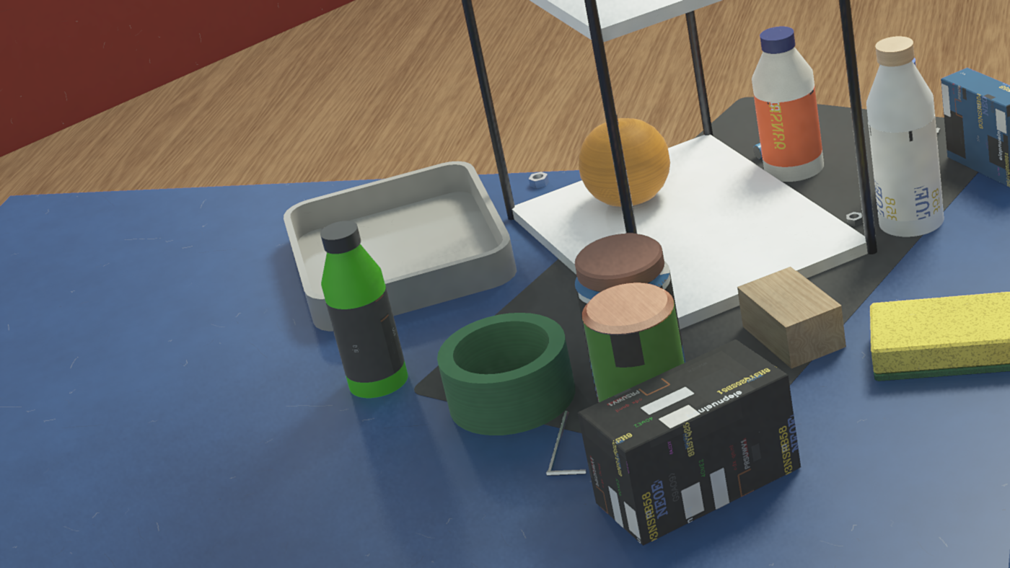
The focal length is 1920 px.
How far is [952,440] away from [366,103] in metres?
3.212

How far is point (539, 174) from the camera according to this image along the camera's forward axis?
183.4 centimetres

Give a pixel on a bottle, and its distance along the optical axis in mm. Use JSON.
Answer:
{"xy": [904, 143], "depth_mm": 1573}

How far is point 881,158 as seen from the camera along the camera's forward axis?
1.591m

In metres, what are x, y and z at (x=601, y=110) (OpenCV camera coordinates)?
(0.209, -0.377, 4.183)

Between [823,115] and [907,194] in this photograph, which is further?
[823,115]

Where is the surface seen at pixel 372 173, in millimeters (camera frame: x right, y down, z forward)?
(-284, -237, 4126)

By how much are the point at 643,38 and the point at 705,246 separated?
9.505 feet

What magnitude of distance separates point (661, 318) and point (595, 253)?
0.110m

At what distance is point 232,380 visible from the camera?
1.622 m

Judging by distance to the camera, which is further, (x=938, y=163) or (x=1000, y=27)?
(x=1000, y=27)

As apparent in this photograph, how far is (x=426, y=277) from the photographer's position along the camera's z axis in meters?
1.656

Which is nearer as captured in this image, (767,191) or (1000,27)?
(767,191)

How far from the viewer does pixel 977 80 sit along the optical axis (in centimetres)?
166.8

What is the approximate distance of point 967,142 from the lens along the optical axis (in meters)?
1.687

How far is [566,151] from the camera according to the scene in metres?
4.038

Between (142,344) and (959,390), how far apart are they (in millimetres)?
720

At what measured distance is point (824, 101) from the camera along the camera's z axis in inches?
157.93
